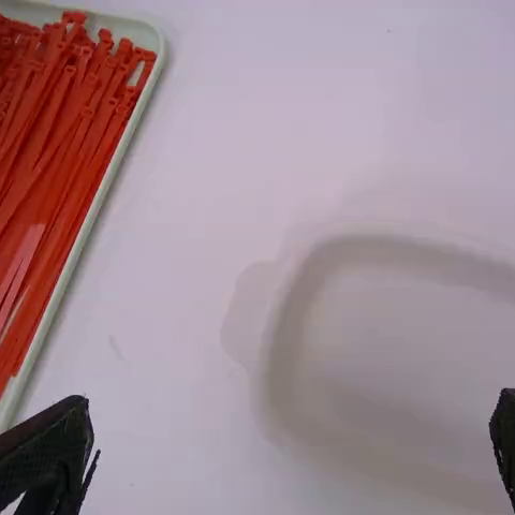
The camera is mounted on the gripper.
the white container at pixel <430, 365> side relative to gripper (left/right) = right
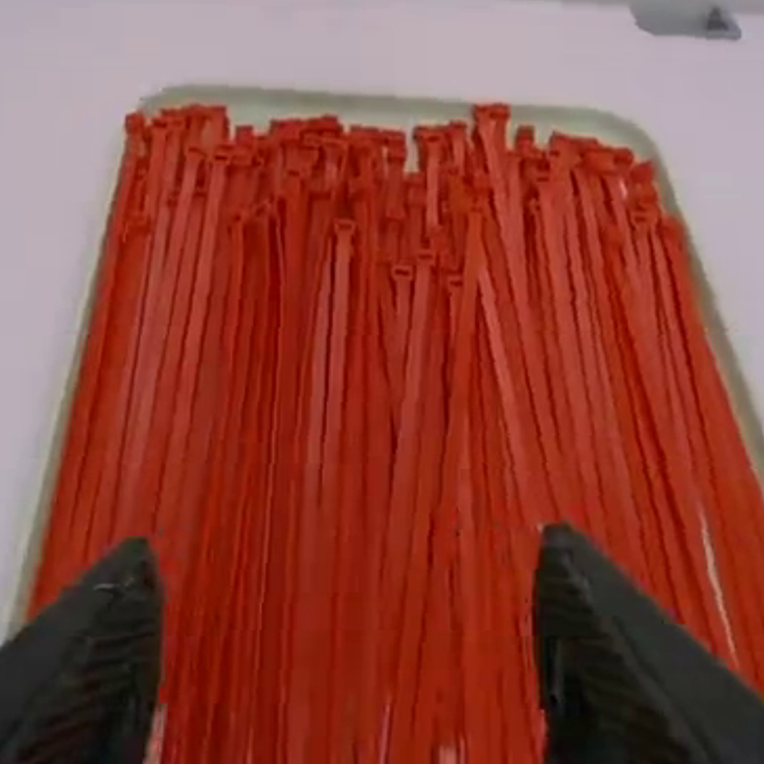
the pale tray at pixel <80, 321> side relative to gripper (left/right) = left
